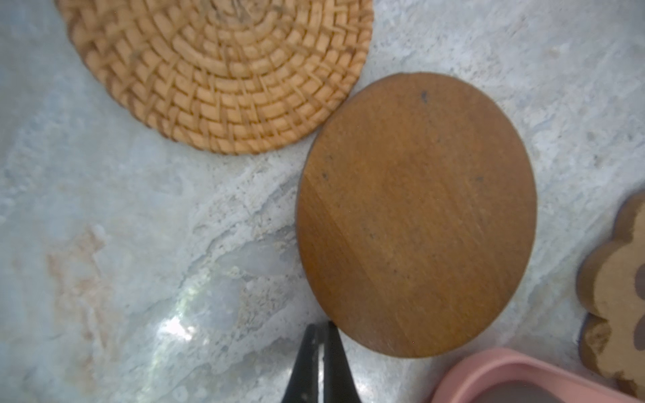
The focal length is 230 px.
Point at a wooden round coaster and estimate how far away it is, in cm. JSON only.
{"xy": [415, 216], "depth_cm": 8.7}
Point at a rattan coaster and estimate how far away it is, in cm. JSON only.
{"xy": [233, 74], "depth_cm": 7.9}
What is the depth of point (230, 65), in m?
0.078
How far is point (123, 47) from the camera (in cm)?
7.3
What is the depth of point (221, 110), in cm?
7.9
